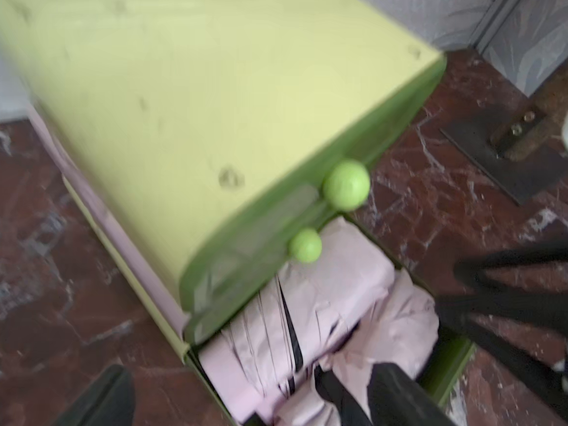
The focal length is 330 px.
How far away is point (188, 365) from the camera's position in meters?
0.28

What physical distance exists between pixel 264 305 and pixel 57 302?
196 millimetres

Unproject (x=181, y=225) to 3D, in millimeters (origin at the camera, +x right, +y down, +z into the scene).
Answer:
(-37, 4, 114)

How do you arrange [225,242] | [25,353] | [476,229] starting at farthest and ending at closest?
[476,229] → [25,353] → [225,242]

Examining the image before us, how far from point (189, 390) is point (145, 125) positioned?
0.23 meters

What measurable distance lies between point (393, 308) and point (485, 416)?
0.14 meters

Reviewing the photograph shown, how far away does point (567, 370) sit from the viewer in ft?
0.57

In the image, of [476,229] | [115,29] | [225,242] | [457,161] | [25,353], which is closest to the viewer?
[225,242]

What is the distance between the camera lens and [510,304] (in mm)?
181

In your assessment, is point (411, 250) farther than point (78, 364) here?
Yes

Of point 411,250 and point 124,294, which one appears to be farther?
point 411,250

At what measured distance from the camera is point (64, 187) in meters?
0.34

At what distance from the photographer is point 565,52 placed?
24.30 inches

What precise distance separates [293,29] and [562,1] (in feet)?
2.24

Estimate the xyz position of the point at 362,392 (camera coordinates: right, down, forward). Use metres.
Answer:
(0.053, 0.117, 0.243)

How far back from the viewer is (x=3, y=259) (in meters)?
0.29

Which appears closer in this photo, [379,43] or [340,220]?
[379,43]

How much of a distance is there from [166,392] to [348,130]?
250mm

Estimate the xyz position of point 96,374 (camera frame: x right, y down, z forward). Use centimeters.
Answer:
(-15.8, 12.7, 26.6)

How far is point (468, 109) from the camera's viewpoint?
0.56 metres

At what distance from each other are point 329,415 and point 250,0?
0.25 m

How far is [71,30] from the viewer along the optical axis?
136mm

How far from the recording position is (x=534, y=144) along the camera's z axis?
0.48 metres
